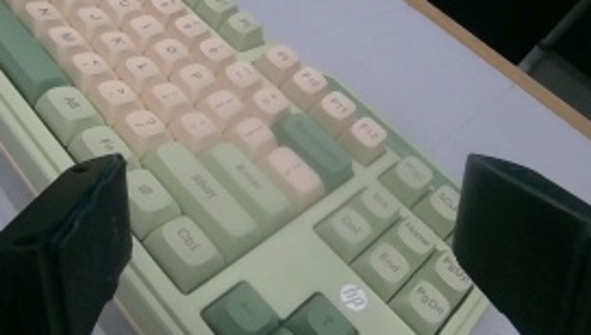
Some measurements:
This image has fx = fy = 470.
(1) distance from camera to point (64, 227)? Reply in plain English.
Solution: Looks like 68 mm.
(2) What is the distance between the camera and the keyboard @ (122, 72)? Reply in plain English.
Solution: That's 194 mm.
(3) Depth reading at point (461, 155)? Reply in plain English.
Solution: Maybe 313 mm.
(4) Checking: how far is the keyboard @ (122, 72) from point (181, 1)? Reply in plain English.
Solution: My estimate is 73 mm.
